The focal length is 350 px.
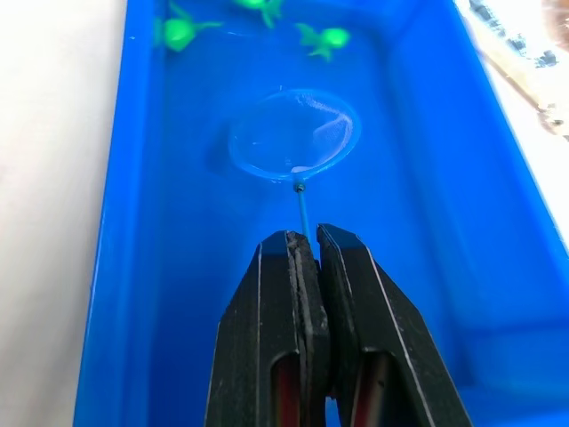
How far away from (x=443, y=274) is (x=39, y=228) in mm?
206

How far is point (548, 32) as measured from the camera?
1.166ft

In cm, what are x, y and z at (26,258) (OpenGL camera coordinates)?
(-11.3, -2.1, -15.0)

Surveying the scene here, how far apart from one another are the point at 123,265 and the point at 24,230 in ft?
0.290

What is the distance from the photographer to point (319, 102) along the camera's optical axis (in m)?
0.200

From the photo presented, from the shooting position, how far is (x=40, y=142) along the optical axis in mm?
176

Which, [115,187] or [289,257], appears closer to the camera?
[289,257]

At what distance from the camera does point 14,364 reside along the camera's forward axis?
0.433 ft

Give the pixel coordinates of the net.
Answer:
(295,132)

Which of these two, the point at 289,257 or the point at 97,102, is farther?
the point at 97,102

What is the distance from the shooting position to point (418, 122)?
0.218 m

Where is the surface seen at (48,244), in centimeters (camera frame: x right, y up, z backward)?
(-10.6, -1.6, -15.5)

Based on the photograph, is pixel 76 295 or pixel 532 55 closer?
pixel 76 295

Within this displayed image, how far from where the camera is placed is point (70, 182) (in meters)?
0.170

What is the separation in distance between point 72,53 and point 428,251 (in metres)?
0.238

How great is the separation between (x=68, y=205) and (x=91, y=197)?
0.010m

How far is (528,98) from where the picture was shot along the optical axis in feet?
1.042

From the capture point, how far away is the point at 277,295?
63mm
